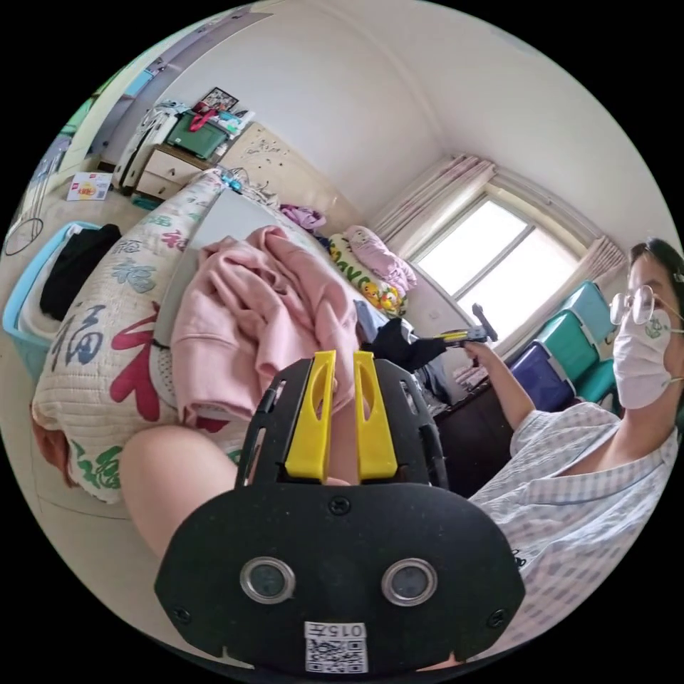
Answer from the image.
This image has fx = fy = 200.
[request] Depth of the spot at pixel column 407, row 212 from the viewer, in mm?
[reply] 1942
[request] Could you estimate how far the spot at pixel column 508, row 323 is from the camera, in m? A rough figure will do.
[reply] 1.45
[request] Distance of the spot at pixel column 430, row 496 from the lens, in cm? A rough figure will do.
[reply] 4
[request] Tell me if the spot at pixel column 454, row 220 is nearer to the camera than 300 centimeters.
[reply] Yes
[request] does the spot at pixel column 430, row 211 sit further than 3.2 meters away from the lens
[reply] No
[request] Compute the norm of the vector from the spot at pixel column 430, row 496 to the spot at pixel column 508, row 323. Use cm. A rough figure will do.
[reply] 203
